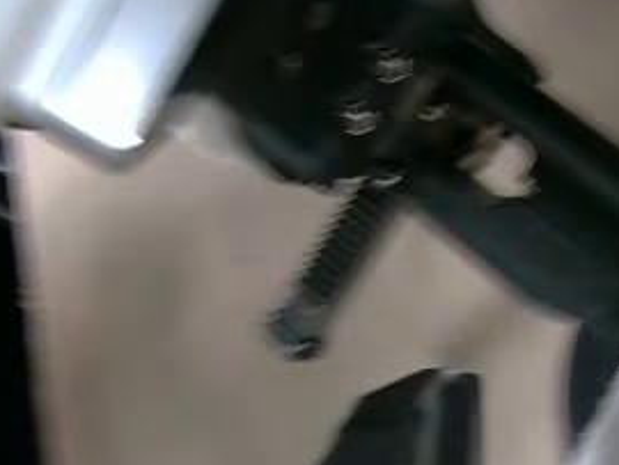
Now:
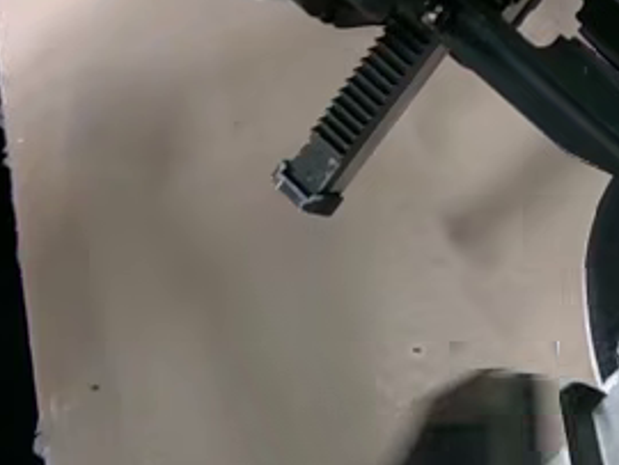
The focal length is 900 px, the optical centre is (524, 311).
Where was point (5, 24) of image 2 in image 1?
[28, 169]
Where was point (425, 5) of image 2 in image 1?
[379, 174]
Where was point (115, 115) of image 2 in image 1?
[128, 254]
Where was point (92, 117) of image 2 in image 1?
[108, 257]
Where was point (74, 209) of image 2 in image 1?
[93, 346]
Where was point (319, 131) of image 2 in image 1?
[306, 282]
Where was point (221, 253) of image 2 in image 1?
[228, 385]
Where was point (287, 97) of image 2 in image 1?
[284, 231]
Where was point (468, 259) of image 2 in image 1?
hidden
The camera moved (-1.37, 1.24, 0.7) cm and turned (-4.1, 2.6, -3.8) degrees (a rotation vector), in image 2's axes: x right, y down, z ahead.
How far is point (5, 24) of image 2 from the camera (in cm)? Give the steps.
In image 1: (28, 169)
Lens distortion: too large to triangulate
Depth ≈ 32.2 cm
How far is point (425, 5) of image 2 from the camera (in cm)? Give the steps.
In image 1: (379, 174)
Lens distortion: small
Corrected for the turn = (379, 174) rotated by (4.1, -2.6, 3.8) degrees = (346, 95)
Disparity in y = 95 - 5 = 90 px
Pixels from centre = 95 - 311 = -216 px
Depth = (focal length * move down - pixels from centre * move ahead) / disparity = (900 * 1.24 - (-216) * 0.7) / 90 = (1116 - (-151.2)) / 90 = 1267.2 / 90 = 14.1 cm
